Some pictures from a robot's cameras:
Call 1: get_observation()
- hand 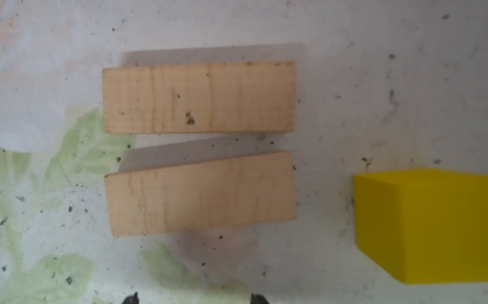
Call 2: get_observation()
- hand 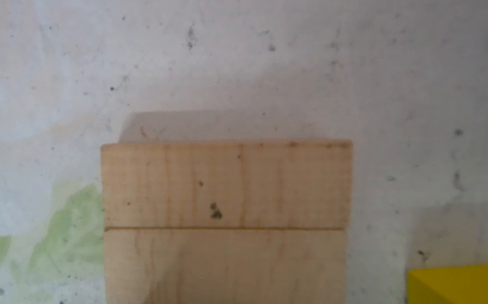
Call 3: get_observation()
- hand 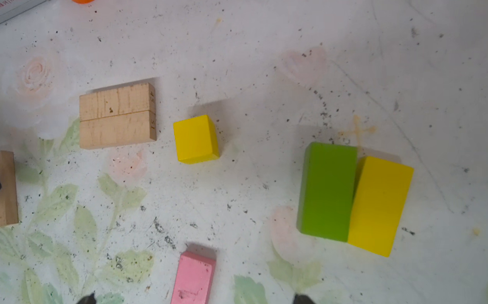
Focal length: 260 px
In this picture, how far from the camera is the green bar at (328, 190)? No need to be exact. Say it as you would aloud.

One hundred eighty-nine millimetres

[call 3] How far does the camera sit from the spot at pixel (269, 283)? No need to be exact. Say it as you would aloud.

Two hundred twelve millimetres

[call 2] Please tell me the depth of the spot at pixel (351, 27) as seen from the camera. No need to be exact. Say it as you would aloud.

Ninety-four millimetres

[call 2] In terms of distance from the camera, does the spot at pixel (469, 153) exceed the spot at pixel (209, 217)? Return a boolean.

True

